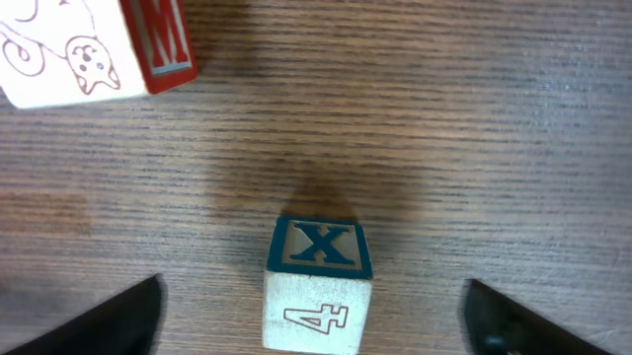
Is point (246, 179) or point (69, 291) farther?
point (69, 291)

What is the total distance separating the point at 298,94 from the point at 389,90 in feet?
0.087

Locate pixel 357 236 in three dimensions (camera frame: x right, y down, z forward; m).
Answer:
(0.015, 0.019, 0.103)

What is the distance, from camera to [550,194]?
0.347 ft

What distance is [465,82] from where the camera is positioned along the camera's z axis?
0.092m

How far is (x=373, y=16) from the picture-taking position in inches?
3.37

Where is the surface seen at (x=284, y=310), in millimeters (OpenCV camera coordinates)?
(-8, 37, 89)

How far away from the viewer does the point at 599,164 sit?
0.101 m

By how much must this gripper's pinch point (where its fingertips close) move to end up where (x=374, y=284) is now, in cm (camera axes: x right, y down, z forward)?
(2.4, 0.7, 2.9)

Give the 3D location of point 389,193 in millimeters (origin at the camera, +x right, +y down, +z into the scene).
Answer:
(26, 6, 107)

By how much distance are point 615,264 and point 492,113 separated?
0.080 m

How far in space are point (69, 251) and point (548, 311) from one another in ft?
0.621

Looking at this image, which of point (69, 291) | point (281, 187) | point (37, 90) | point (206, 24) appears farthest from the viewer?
point (69, 291)

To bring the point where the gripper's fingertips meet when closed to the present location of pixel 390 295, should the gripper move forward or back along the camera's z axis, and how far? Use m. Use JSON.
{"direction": "forward", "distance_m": 0.031}

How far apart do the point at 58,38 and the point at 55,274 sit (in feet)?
0.352

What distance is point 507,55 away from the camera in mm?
89

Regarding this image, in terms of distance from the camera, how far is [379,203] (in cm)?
10.9

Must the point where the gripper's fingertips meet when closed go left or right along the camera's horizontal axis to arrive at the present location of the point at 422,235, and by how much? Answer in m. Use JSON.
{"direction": "right", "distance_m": 0.039}

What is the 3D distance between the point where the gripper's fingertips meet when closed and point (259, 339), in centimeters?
6.1

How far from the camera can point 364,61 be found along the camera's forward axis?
91mm

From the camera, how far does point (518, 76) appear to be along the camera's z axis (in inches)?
3.58

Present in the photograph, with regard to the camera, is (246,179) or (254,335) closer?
(246,179)

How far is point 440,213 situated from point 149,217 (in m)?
0.102

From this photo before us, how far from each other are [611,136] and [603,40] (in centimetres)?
3.0

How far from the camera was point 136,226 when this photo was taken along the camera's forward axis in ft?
0.379

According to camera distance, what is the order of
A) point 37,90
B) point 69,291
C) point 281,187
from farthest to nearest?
point 69,291, point 281,187, point 37,90

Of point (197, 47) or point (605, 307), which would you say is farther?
point (605, 307)
